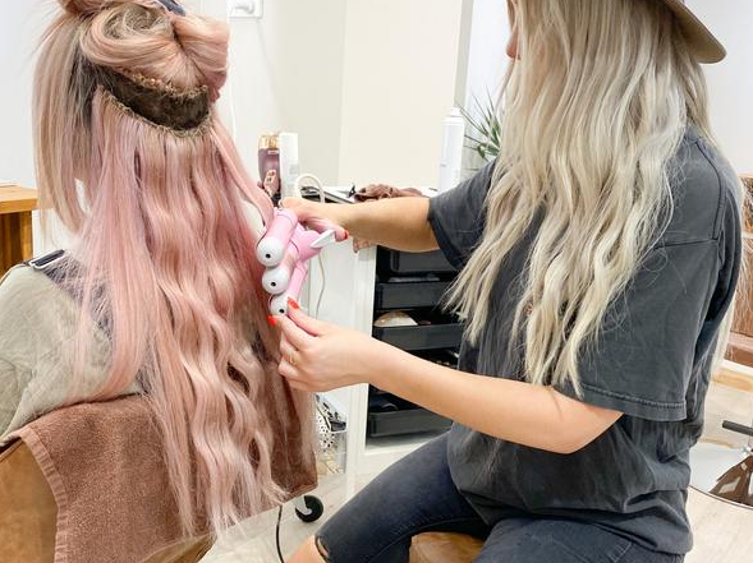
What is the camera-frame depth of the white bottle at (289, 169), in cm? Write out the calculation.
Edges: (287, 131), (290, 197)
Physical span across the line of sight ≈ 15.9 cm
Span in the image = √((290 − 287)² + (197 − 131)²) = 66 px
Focal length ≈ 840 px
Distance = focal length × physical span ÷ span in the image = 840 × 15.9 ÷ 66 = 202.4 cm
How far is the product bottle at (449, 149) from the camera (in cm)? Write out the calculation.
Edges: (455, 107), (448, 190)
Physical span across the line of sight ≈ 20.8 cm
Span in the image = √((455 − 448)² + (190 − 107)²) = 83 px
Distance = focal length × physical span ÷ span in the image = 840 × 20.8 ÷ 83 = 210.5 cm
